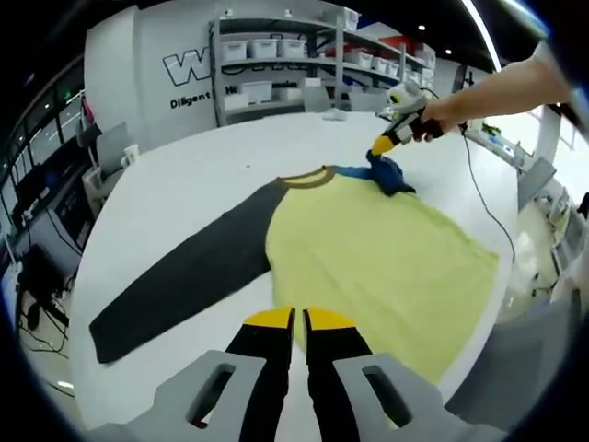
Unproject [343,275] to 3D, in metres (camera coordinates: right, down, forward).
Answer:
(0.057, 0.069, 0.234)

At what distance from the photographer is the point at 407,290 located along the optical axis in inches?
8.30

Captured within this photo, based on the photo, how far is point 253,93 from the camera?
1888 millimetres

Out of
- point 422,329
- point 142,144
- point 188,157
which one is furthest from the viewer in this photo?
point 142,144

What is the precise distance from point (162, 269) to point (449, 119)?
594mm

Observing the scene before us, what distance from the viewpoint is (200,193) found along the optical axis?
0.39 meters

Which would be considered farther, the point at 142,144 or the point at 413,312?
the point at 142,144

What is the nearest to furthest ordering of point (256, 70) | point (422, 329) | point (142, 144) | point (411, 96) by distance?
point (422, 329), point (411, 96), point (142, 144), point (256, 70)

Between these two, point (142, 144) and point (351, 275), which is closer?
point (351, 275)

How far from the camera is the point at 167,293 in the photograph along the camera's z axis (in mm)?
205

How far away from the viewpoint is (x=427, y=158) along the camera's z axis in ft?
1.86

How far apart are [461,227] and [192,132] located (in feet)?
8.94

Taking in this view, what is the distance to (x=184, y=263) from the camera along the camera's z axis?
0.24 m

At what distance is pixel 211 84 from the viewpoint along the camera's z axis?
184.8 cm

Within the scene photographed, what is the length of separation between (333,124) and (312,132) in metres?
0.19

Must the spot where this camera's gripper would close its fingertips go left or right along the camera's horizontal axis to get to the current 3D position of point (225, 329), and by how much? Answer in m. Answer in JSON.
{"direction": "left", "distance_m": 0.078}

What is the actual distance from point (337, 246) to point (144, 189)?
1.734ft

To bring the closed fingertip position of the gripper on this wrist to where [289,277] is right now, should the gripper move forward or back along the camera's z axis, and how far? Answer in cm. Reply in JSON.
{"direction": "forward", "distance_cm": 10.7}

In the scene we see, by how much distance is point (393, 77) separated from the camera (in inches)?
93.28

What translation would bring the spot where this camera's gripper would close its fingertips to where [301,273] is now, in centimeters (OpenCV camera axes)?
(0.6, 1.4, 11.3)

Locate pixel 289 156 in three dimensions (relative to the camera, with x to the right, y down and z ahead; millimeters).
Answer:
(-24, -179, 522)

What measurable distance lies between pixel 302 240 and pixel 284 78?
9.397 ft

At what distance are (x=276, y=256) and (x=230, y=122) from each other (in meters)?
2.49

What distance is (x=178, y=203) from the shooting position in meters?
0.36

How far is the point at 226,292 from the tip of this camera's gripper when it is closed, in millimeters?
129

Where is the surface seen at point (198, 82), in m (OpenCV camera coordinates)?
(-1.242, -1.717, 1.742)

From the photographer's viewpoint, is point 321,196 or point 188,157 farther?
point 188,157
